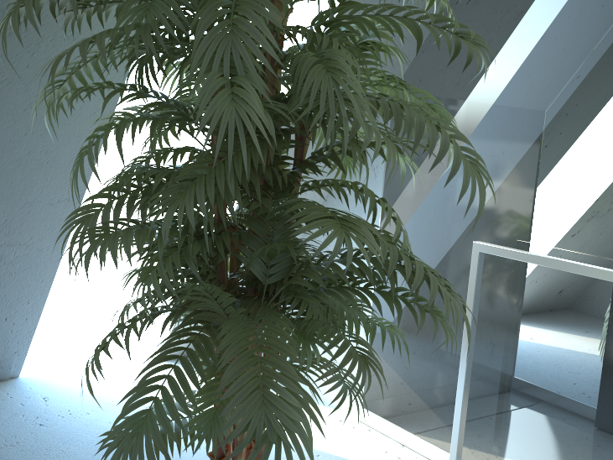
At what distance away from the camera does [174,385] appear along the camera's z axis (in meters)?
1.42

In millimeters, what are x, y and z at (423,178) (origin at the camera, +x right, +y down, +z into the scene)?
(440, -196, 2826)

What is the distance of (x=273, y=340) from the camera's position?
1.31 meters

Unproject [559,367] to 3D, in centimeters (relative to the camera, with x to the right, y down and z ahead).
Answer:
(80, 43, 238)

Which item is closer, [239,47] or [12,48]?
[239,47]

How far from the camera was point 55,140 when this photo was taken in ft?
7.81

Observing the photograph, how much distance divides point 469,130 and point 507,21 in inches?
15.3

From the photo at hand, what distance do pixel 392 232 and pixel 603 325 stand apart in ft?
3.04

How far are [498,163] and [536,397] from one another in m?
0.78

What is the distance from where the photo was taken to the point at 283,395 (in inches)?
47.5

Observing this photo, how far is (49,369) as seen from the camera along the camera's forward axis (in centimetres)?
337

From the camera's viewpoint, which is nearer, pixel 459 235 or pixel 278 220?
pixel 278 220

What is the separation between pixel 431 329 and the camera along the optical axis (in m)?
2.81

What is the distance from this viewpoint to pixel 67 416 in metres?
2.88

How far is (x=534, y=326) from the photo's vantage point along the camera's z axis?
245cm

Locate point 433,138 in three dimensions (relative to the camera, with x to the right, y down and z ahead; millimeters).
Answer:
(225, -162, 1317)

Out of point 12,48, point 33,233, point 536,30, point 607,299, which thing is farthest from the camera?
point 33,233

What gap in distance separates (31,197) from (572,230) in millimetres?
1778

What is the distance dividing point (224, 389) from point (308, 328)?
311 mm

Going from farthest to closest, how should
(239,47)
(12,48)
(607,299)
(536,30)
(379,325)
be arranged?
1. (536,30)
2. (607,299)
3. (12,48)
4. (379,325)
5. (239,47)

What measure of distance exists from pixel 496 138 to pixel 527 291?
528 millimetres

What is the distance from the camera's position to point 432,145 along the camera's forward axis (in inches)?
51.6
